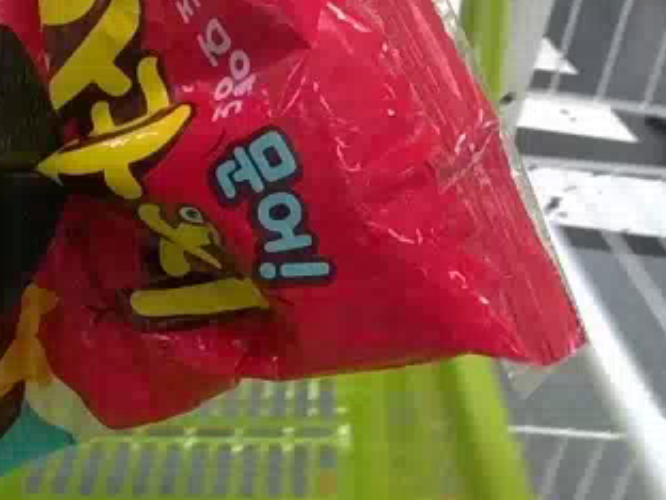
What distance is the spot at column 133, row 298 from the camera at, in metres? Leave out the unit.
0.156
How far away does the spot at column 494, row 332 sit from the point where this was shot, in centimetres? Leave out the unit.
12.2
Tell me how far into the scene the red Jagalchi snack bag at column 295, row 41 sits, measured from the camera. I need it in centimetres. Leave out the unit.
11.5
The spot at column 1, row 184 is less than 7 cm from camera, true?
No.
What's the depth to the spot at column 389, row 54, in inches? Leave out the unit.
4.7
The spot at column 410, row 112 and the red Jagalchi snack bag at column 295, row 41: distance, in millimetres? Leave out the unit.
19
